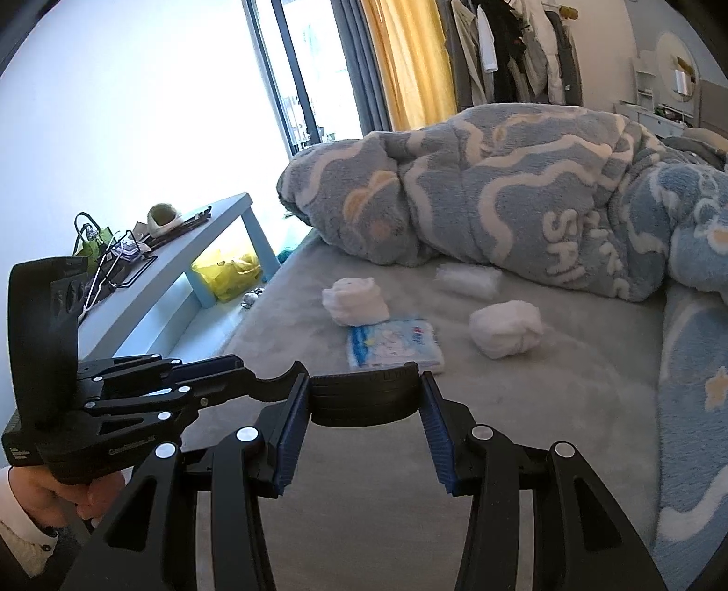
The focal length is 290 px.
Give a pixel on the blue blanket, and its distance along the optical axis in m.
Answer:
(528, 199), 0.244 m

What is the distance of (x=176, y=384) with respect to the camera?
132mm

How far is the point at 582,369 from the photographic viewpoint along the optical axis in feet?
0.60

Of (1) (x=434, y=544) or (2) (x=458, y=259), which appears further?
(2) (x=458, y=259)

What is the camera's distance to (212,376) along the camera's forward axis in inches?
5.82

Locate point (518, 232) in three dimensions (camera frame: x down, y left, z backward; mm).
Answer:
(-64, -153, -251)

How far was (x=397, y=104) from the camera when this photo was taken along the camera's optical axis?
60.58 inches

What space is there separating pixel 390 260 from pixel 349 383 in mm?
257

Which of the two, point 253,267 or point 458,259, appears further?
point 253,267

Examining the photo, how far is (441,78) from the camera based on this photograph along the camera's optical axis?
137.9 centimetres

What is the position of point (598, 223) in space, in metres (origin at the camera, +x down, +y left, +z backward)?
(-0.087, -0.273, -0.245)

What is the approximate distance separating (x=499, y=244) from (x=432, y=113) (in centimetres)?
175.0

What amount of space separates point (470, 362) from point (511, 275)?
0.442 ft

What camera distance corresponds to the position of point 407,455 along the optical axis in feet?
0.54

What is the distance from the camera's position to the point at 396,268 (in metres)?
0.35

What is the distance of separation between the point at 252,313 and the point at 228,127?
1681 mm

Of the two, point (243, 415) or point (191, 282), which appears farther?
point (191, 282)

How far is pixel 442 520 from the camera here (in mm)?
123
